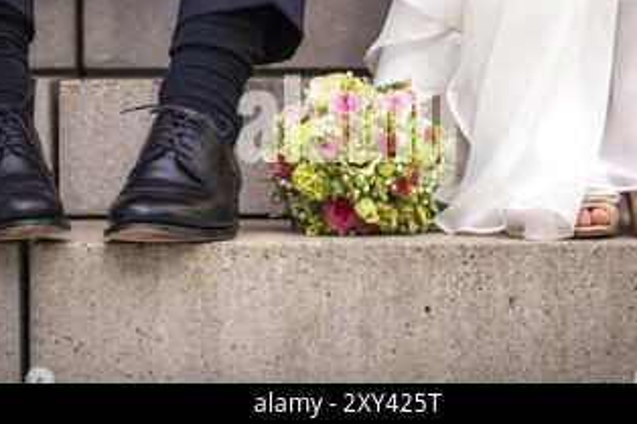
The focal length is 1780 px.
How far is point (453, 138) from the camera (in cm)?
193.8
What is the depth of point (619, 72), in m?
1.92
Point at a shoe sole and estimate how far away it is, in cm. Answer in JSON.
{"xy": [167, 234], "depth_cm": 173.4}
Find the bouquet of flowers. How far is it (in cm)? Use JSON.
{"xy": [358, 159], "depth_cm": 183.9}
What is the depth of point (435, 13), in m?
1.98
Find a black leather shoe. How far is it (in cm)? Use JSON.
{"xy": [3, 177], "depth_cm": 175.2}
